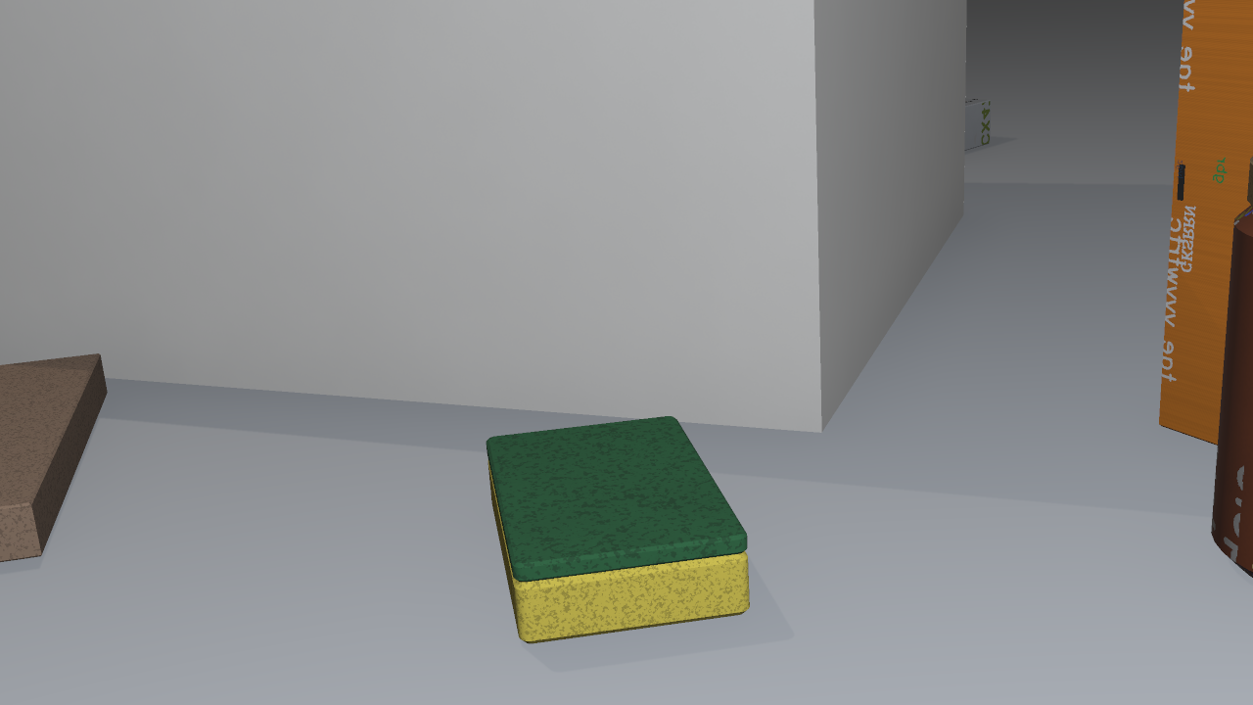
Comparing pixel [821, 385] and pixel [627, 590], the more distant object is pixel [821, 385].
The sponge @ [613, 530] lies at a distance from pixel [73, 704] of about 158 mm.
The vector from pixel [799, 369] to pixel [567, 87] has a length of 143 mm.
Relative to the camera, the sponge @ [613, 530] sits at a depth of 410 mm.
